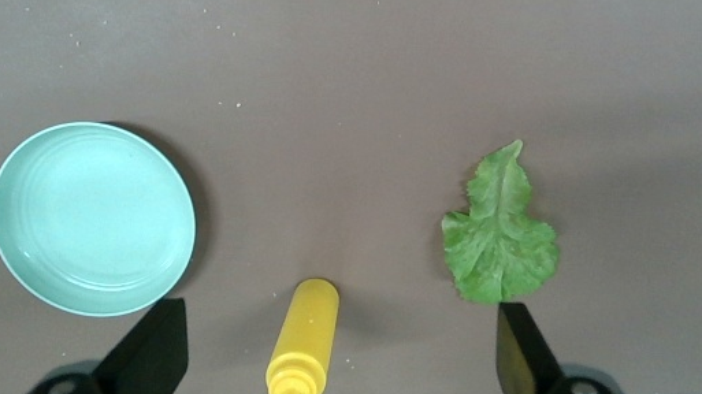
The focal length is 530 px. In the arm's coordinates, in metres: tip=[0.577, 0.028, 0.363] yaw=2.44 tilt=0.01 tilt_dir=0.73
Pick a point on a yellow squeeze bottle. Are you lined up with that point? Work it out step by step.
Yellow squeeze bottle: at (299, 365)
Going straight down, the gripper lands at: (368, 133)
Offset right in the image ≈ -0.055 m
Offset up in the image ≈ -0.162 m
Image right, in the arm's axes = (cos(yaw), sin(yaw)) = (cos(2.44), sin(2.44)) = (-0.764, 0.645)
Image up, in the arm's axes = (-sin(yaw), cos(yaw)) = (-0.645, -0.764)
Move = offset right × image right + offset up × image up = -0.055 × (-0.764, 0.645) + (-0.162) × (-0.645, -0.764) = (0.147, 0.088) m
Goal = tip + move = (0.577, 0.028) + (0.147, 0.088) = (0.724, 0.116) m
Distance to move = √(0.147² + 0.088²) = 0.171 m
Lined up (within 0.02 m)? 0.171 ≥ 0.02, so no
